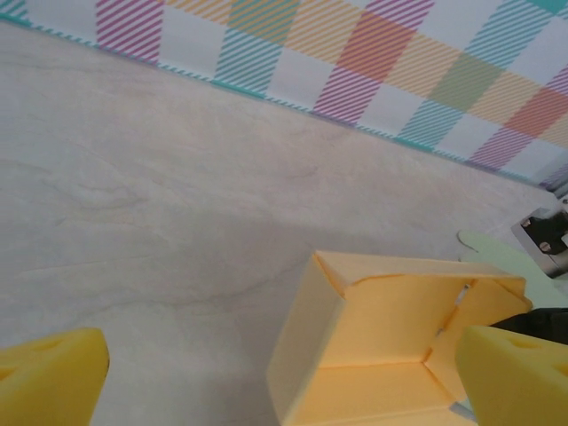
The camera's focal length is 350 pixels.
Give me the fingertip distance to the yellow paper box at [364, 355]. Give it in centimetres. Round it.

19 centimetres

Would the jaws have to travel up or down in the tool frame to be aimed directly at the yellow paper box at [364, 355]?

down

